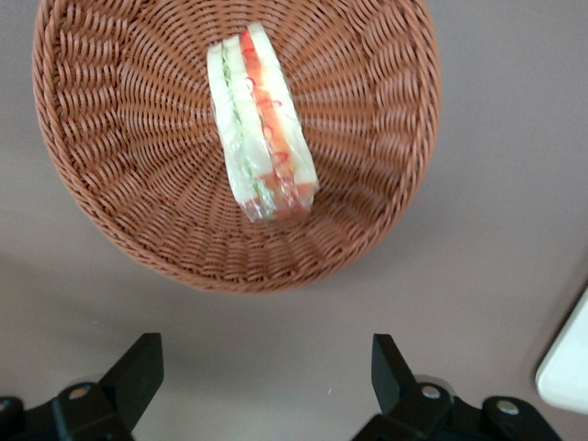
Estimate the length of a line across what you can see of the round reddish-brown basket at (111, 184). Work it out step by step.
Physical span ≈ 29.0 cm
Edge pixels: (47, 146), (432, 146)
Span in pixels = 432 - 47 = 385 px
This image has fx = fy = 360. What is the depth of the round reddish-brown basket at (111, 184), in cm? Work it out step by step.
Depth = focal length · physical span / span in pixels = 360 · 29.0 / 385 = 27.1 cm
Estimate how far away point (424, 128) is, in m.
0.253
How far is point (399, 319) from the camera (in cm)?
37.1
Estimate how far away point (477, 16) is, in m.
0.275
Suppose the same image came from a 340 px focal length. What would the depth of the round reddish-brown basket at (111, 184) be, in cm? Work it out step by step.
Depth = focal length · physical span / span in pixels = 340 · 29.0 / 385 = 25.6 cm
